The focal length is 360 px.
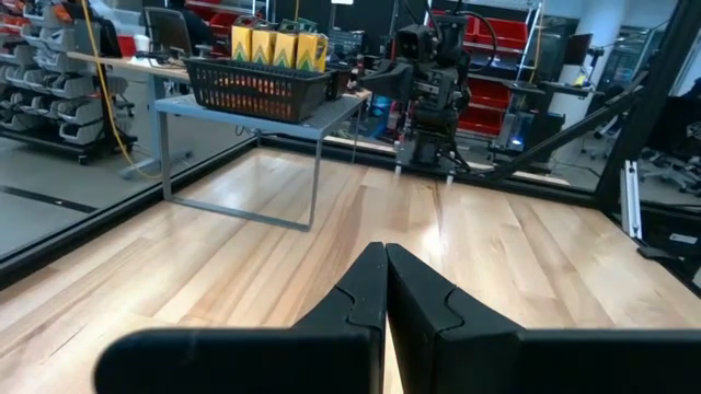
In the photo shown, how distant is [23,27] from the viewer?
2.182 meters

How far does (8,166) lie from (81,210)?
2.876 ft

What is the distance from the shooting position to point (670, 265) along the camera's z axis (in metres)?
0.524

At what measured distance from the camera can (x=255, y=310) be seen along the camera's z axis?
32.5 cm

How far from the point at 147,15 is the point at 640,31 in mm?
4650

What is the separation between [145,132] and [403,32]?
2.998 metres

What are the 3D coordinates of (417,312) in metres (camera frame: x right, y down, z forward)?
(0.012, 0.022, 0.069)

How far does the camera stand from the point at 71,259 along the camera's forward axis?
1.156 feet

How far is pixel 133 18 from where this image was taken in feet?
8.247

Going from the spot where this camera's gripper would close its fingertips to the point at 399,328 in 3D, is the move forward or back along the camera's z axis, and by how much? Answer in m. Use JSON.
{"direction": "back", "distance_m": 0.026}

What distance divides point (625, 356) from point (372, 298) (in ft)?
0.138

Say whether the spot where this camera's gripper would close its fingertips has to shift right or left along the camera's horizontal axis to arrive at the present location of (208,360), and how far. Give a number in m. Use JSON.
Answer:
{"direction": "left", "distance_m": 0.025}

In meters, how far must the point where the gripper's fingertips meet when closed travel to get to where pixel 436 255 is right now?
0.366

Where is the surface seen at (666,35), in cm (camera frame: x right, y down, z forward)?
(51.4, -27.0, 57.7)

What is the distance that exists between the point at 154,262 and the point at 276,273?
0.413ft

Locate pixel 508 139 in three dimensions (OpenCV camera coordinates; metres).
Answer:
(1.663, -0.650, 3.785)

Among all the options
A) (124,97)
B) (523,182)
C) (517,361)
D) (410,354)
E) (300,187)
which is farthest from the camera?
(124,97)

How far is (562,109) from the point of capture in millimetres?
3682

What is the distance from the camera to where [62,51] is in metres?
2.180

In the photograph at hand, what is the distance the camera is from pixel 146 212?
0.454 metres

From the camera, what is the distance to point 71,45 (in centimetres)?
216.2

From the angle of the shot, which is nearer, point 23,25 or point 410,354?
point 410,354

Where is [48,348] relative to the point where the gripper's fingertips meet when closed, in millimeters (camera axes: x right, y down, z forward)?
(-235, 91, 150)

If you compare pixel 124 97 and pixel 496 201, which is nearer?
pixel 496 201

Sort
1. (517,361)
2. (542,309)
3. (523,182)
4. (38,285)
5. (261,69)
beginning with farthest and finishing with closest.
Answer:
1. (523,182)
2. (261,69)
3. (542,309)
4. (38,285)
5. (517,361)

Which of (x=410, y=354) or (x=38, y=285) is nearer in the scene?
(x=410, y=354)

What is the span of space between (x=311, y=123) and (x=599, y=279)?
1.388ft
